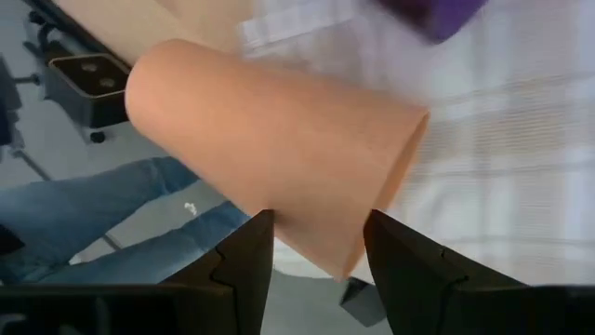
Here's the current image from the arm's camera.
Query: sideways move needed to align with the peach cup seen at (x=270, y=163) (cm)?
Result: left 2
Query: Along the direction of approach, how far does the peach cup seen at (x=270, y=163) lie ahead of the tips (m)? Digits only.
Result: 0.01
